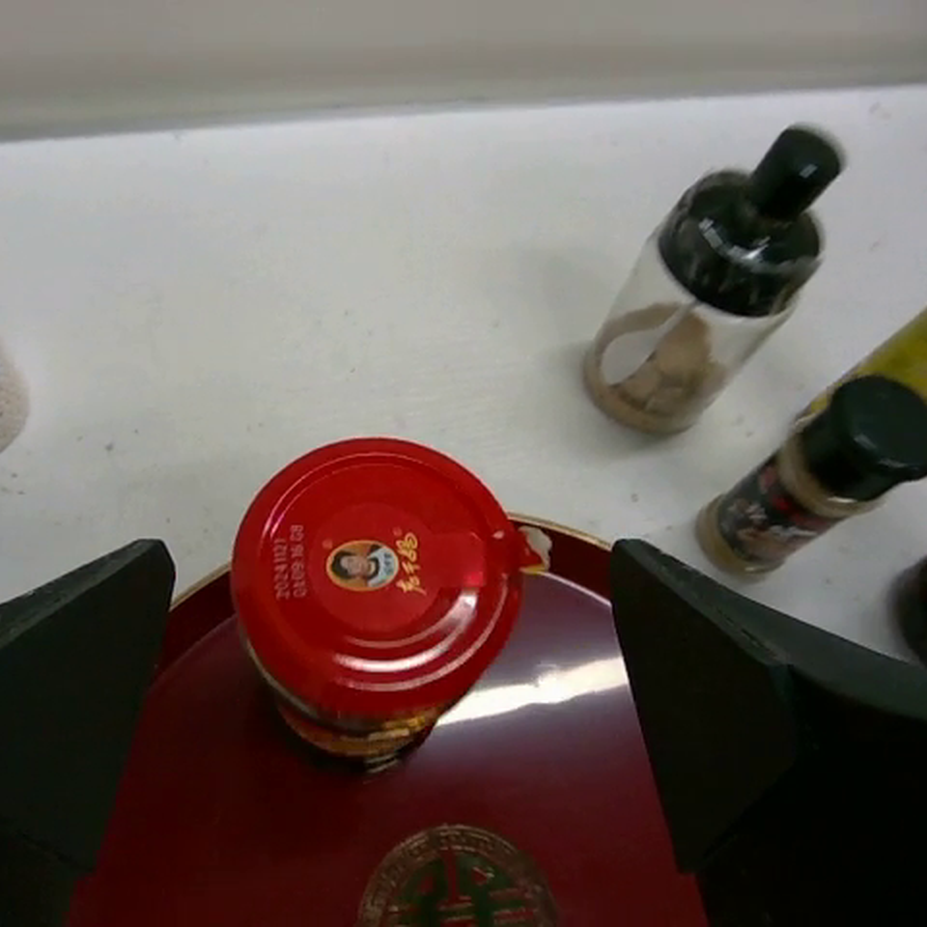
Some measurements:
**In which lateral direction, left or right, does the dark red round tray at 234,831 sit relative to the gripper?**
Left.

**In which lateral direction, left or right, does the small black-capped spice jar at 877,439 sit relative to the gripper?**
Right.

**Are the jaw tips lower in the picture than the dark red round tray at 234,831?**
No.

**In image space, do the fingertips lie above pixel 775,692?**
Yes.

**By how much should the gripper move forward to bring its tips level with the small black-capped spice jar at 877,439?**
About 83 millimeters.

